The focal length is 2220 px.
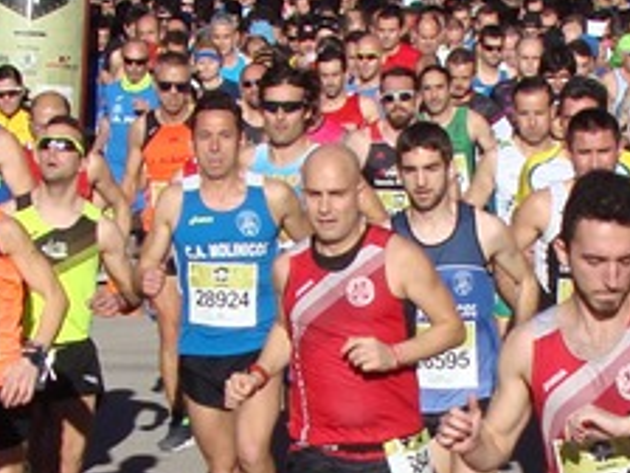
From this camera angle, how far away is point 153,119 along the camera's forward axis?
14561 millimetres

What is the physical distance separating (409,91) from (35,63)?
5833 mm

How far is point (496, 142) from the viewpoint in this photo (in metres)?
12.9

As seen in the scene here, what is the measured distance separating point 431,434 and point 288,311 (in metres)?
1.22

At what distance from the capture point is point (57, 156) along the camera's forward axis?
29.6 feet

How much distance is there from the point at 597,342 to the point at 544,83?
5541 mm

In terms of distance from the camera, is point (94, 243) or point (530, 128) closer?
point (94, 243)

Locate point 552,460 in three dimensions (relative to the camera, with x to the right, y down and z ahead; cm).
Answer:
(58, 55, 544)

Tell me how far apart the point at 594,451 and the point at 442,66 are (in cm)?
847

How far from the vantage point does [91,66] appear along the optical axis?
62.1ft

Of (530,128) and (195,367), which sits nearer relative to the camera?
(195,367)

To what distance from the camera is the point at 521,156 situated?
11204 mm

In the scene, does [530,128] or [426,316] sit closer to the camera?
[426,316]

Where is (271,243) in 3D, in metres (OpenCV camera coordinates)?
(-0.17, 0.03, 8.50)

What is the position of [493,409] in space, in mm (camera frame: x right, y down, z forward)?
(452, 438, 5626)

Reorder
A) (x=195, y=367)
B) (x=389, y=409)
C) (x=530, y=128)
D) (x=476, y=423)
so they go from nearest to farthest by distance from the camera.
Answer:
(x=476, y=423) < (x=389, y=409) < (x=195, y=367) < (x=530, y=128)

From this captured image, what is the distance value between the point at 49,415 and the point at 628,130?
14.8 ft

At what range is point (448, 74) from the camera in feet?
43.7

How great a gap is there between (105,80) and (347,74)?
298cm

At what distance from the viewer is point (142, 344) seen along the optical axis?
14732 mm

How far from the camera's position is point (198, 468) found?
1094 centimetres

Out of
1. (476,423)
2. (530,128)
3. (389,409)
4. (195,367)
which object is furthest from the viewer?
(530,128)

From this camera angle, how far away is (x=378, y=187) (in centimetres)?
1095
